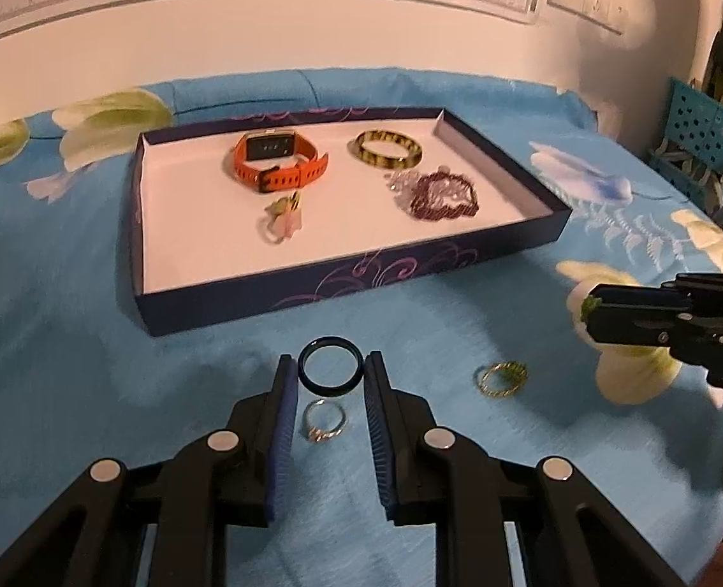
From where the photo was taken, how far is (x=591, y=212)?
33.3cm

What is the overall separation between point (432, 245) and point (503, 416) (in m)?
0.101

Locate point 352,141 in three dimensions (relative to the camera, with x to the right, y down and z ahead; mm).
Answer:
(-7, -139, 341)

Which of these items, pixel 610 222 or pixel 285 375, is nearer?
pixel 285 375

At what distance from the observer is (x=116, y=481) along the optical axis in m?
0.061

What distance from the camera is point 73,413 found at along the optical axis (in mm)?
139

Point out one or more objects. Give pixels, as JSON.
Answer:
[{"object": "orange watch", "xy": [277, 160]}, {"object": "purple beaded bracelet", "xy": [443, 192]}, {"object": "gold bangle", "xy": [386, 149]}, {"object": "dark blue ring", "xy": [305, 375]}, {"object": "blue crate", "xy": [701, 128]}, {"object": "gold ring", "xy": [500, 378]}]

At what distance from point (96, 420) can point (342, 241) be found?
0.176 metres

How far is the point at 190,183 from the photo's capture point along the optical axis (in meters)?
0.267

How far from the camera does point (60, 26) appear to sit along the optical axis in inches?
8.49

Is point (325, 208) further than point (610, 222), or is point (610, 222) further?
point (610, 222)

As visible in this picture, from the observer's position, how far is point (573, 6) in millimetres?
427

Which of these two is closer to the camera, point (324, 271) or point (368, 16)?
point (324, 271)

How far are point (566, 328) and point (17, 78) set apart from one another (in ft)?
1.683

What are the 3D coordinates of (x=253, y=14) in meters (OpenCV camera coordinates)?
(-0.101, -0.273, 0.303)

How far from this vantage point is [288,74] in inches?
14.09

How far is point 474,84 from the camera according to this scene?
17.91 inches

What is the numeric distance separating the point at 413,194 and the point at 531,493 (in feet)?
0.808
